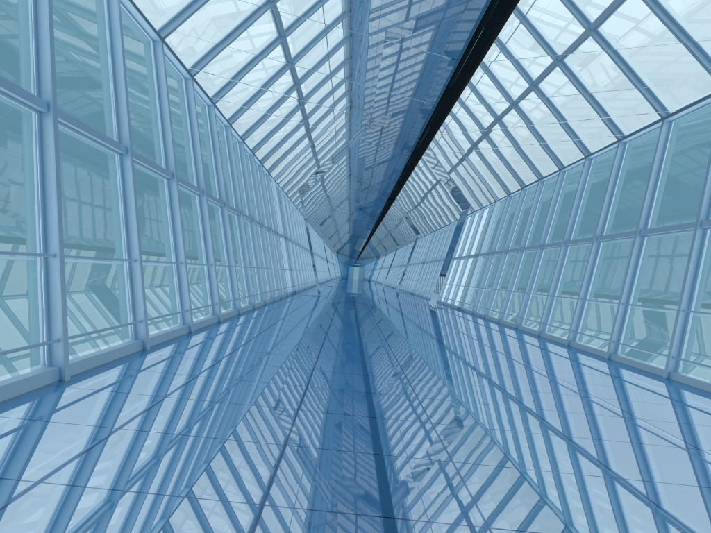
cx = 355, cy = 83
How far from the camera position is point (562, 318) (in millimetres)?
27933

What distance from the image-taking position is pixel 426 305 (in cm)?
2509

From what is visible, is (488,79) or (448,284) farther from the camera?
(448,284)

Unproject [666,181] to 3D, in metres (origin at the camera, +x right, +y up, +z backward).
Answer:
(18.25, -5.76, -34.52)

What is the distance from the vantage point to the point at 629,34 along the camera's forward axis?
6645 millimetres

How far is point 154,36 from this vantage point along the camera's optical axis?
31.8 ft

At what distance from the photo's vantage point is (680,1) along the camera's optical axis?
5886 mm

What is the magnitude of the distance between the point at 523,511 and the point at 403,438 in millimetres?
1241

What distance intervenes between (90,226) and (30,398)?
26911 mm

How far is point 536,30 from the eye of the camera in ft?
20.4

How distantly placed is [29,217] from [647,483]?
35.0 metres

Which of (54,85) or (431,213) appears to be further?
(431,213)

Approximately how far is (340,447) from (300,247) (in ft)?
71.6

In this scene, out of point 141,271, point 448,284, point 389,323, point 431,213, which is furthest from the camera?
point 431,213

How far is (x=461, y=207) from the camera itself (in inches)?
1028

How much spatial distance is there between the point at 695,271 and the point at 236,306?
8.60 metres

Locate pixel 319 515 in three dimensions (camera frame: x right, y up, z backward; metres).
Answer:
(-0.16, -1.89, -2.58)

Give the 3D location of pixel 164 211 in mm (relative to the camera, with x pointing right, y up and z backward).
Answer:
(-7970, -5352, -24583)

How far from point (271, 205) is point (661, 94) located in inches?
640

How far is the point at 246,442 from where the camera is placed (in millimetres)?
3526

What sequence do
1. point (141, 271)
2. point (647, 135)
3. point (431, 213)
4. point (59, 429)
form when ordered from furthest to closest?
point (647, 135) → point (431, 213) → point (141, 271) → point (59, 429)

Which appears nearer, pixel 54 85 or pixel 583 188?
pixel 54 85

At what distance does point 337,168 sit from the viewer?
1734cm
